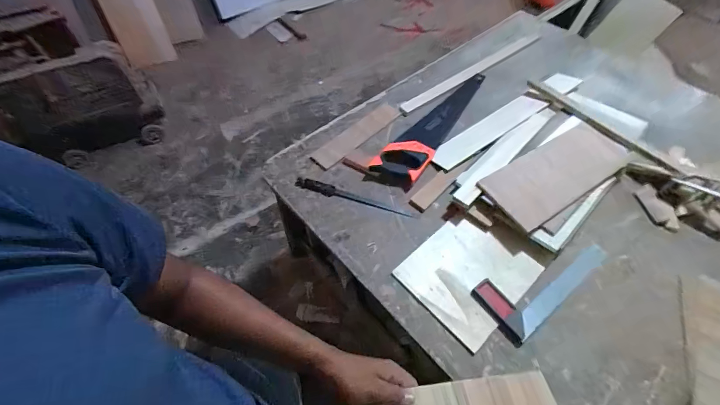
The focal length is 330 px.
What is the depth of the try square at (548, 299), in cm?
68.5
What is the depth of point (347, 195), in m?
0.800
